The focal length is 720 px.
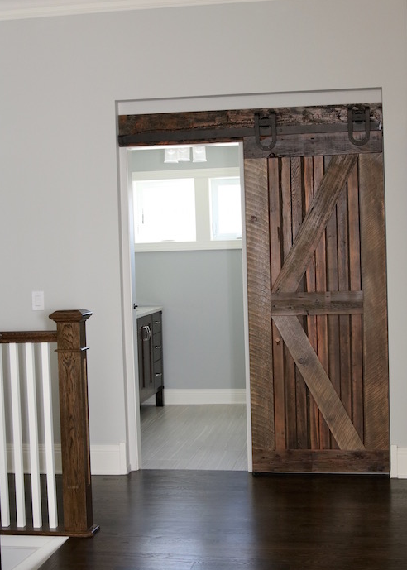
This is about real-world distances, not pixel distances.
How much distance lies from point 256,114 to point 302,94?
0.99 feet

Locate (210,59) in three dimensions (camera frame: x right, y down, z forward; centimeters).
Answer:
(4, -136, 436)

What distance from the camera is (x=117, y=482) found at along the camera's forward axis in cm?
431

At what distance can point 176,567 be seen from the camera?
3050mm

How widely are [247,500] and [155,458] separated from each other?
1.10 metres

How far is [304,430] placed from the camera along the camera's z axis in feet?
14.3

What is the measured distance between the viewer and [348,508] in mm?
3698

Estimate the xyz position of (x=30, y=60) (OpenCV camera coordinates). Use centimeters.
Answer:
(-109, -141, 453)

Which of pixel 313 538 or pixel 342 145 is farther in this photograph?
pixel 342 145

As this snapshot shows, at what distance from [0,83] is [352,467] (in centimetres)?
324

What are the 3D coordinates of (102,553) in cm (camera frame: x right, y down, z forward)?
(-46, 121, 324)

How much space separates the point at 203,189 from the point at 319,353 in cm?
280

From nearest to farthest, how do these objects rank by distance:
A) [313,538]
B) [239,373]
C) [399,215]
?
[313,538]
[399,215]
[239,373]

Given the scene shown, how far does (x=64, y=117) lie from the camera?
178 inches

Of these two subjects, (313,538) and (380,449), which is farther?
(380,449)

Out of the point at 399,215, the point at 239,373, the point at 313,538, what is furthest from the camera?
the point at 239,373

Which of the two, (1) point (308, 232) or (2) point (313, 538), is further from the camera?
(1) point (308, 232)

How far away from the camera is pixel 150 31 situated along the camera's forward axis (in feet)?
14.4

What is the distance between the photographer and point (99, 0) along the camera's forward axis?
14.3 ft

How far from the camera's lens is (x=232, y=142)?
441 cm

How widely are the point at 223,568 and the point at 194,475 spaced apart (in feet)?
4.57

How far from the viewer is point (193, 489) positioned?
412 cm

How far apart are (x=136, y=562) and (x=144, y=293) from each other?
13.0 ft
